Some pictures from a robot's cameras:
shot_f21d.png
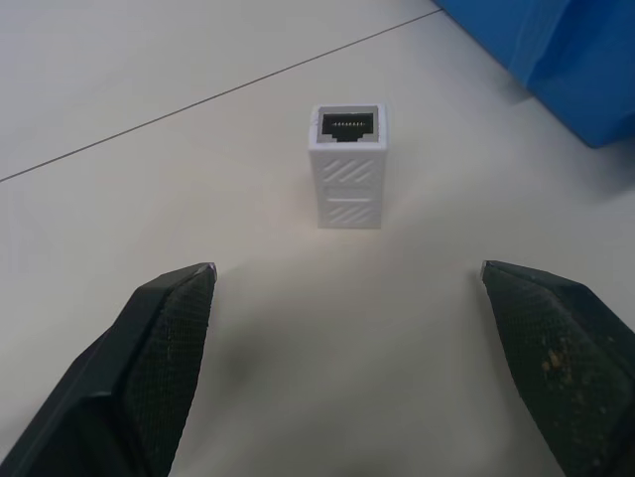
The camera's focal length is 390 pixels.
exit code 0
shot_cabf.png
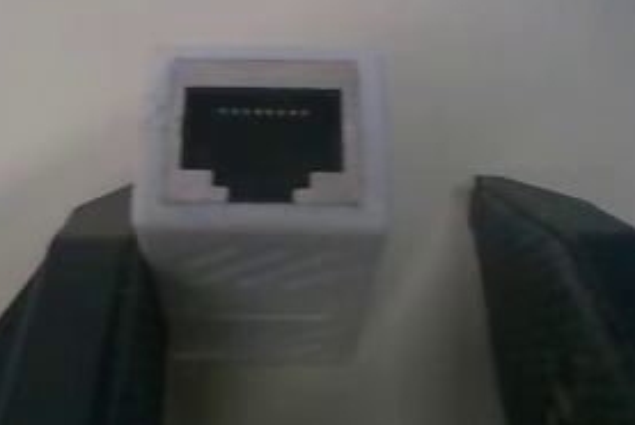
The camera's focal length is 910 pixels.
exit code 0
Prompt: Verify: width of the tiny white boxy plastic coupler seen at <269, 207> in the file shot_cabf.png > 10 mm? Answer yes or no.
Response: yes

